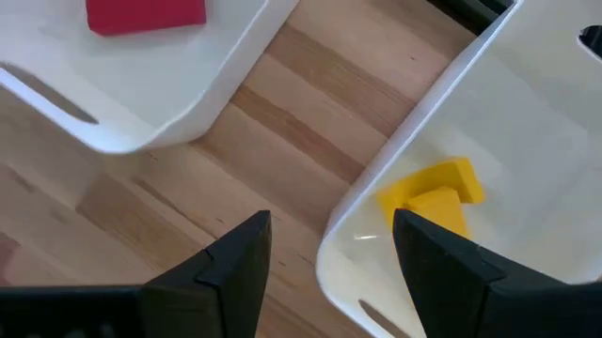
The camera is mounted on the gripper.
Question: fingers to the red block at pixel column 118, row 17 how far
Answer in a sentence.
Answer: The distance from the fingertips to the red block is 21.1 cm.

